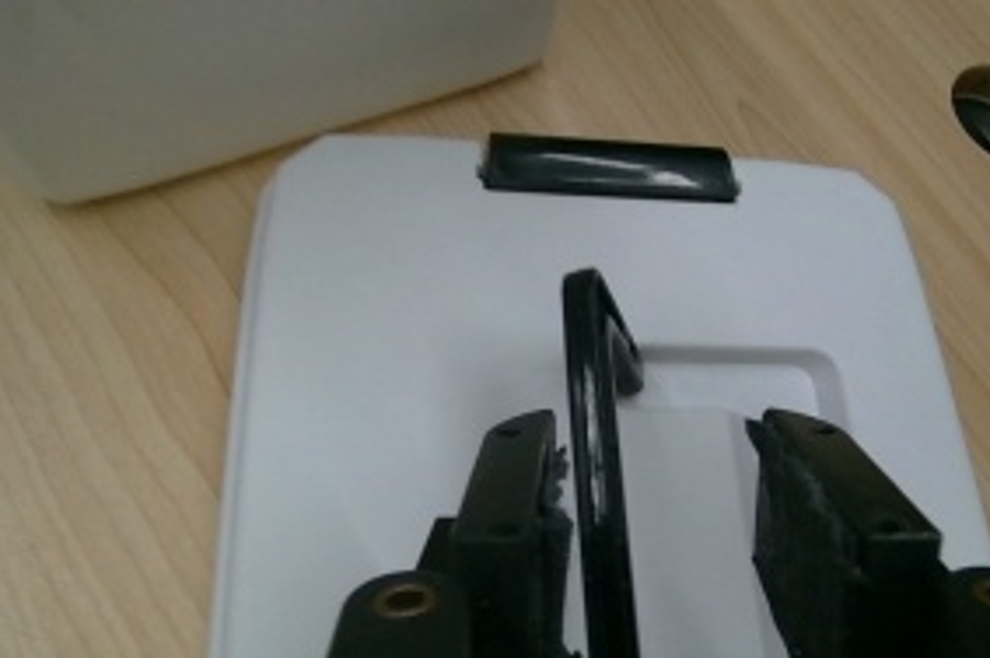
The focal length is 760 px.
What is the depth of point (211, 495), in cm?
17.8
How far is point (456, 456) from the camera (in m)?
0.166
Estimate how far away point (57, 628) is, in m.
0.162
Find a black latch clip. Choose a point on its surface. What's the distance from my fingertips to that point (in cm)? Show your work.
Where the fingertips would meet: pixel (653, 463), depth ≈ 11.2 cm
Black latch clip: pixel (606, 169), depth ≈ 19.9 cm
Forward = object depth - fingertip depth = 19.9 - 11.2 = 8.7 cm
Right of the fingertips ≈ -0.5 cm
Down from the fingertips ≈ -7.2 cm
Total distance = √(forward² + right² + down²) = √(8.7² + (-0.5)² + (-7.2)²) = 11.3 cm
